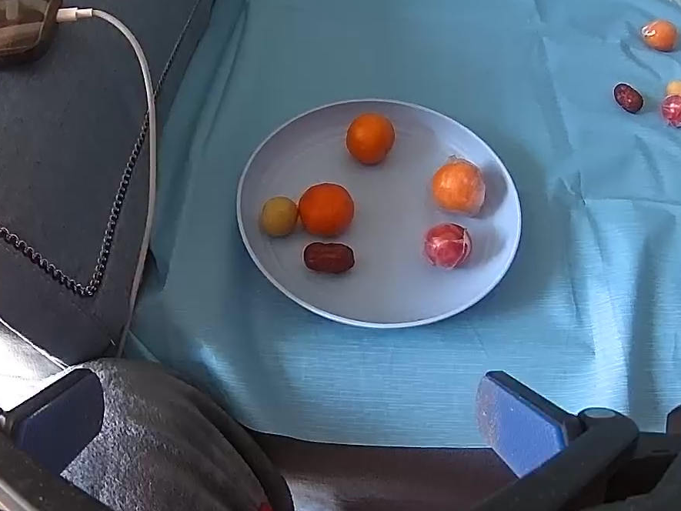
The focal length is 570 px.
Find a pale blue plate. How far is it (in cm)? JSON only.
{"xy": [311, 285], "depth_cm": 37.9}
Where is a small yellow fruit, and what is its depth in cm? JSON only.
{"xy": [278, 216], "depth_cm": 39.4}
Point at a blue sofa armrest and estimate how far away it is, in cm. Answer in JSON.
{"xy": [41, 108], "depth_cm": 31.0}
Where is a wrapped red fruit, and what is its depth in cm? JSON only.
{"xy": [676, 111], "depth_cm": 44.4}
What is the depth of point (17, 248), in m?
0.278
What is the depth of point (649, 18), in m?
0.547
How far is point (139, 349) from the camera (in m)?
0.369
